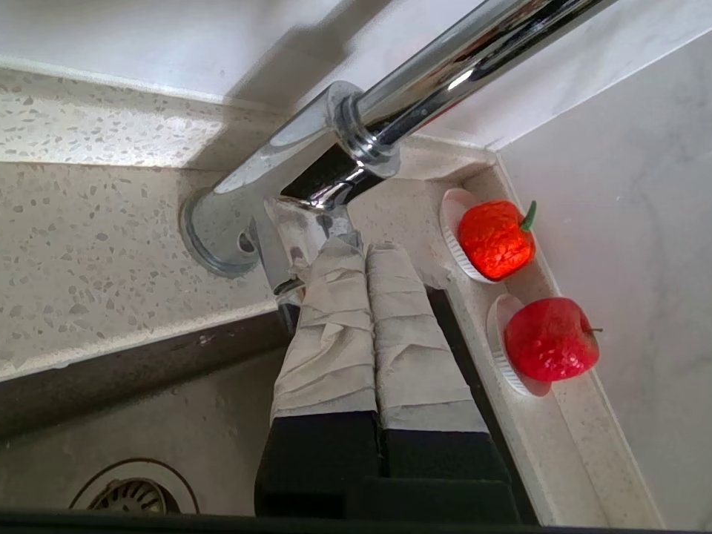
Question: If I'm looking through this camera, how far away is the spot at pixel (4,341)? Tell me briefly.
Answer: I'd say 171 millimetres.

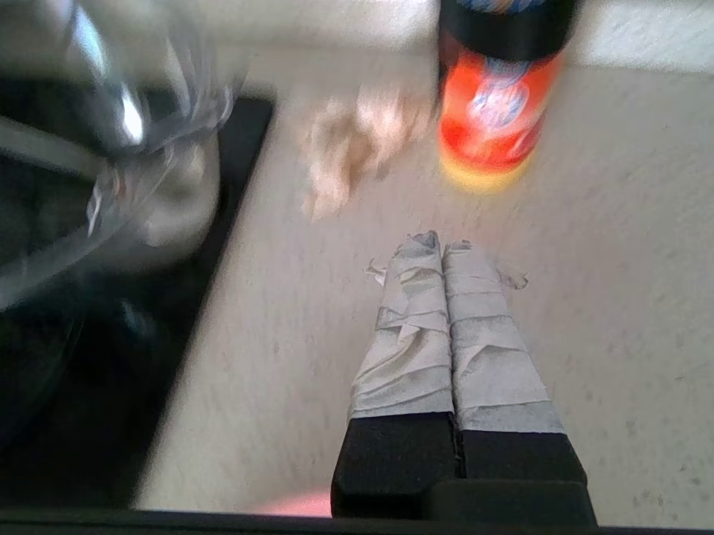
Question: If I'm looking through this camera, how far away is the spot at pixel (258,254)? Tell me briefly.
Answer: I'd say 278 millimetres.

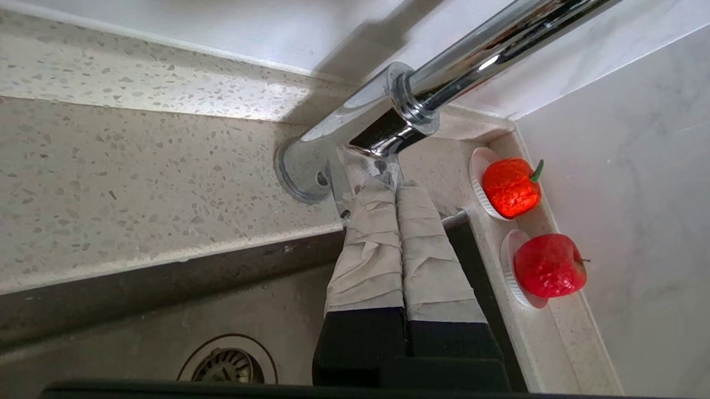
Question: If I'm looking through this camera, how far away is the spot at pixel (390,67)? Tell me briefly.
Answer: I'd say 216 millimetres.

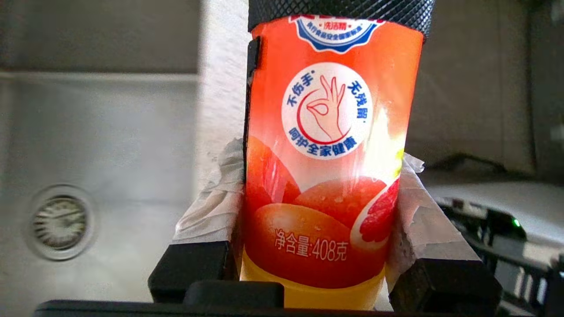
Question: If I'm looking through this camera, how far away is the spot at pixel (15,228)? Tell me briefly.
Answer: I'd say 428 millimetres.

